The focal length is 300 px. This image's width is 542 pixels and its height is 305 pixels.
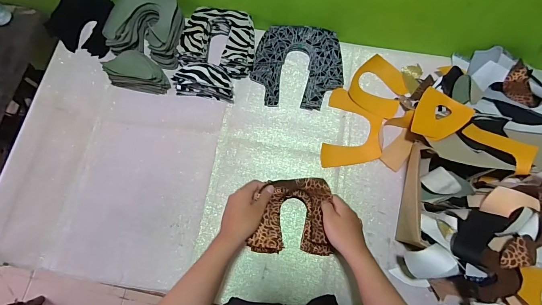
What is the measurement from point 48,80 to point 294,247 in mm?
663

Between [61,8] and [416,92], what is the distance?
83.0 cm

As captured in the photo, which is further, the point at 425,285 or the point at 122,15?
the point at 122,15

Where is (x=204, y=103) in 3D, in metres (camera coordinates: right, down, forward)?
(-0.145, -0.107, 0.670)

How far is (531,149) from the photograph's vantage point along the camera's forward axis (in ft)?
1.678

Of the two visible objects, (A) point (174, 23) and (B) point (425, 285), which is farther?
(A) point (174, 23)

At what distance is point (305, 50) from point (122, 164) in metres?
0.469

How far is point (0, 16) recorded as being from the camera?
28.97 inches

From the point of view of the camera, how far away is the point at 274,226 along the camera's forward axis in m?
0.517

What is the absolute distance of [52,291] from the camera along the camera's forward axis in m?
1.269

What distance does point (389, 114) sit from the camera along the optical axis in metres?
0.652

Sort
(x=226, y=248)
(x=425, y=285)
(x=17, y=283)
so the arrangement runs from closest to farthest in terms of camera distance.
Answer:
1. (x=226, y=248)
2. (x=425, y=285)
3. (x=17, y=283)

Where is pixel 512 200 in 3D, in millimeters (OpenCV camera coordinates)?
(365, 73, 460)

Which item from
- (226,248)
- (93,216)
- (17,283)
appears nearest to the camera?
(226,248)

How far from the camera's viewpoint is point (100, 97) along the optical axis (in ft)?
2.260

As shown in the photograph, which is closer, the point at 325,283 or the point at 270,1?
the point at 325,283

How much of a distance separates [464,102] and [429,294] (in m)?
0.394

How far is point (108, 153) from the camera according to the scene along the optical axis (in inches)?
25.61

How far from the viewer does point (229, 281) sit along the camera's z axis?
22.67 inches

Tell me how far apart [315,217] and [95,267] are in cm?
43.2

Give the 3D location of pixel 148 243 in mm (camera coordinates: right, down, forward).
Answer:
(-241, 178, 598)

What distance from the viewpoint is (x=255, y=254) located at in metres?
0.582

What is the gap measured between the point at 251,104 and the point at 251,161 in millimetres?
130
